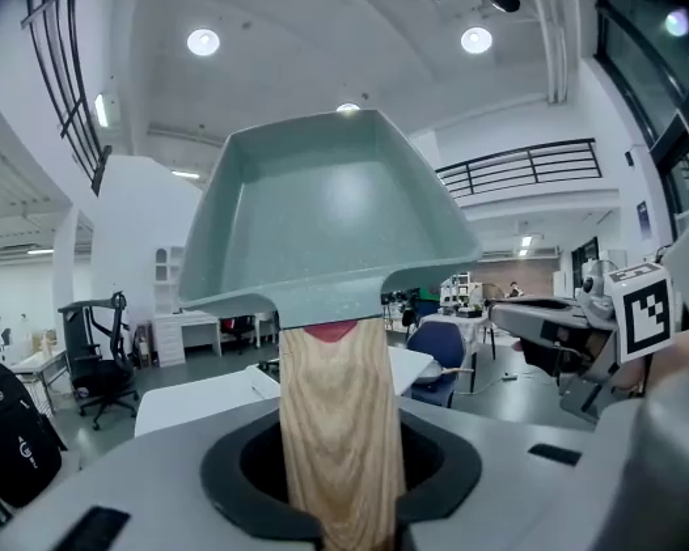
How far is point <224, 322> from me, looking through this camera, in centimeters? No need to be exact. 303
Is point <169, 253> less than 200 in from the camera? Yes.
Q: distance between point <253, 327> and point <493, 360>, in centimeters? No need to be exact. 401
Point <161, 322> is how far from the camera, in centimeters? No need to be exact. 213
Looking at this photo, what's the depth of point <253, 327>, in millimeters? 3396
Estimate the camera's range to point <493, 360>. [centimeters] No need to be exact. 230
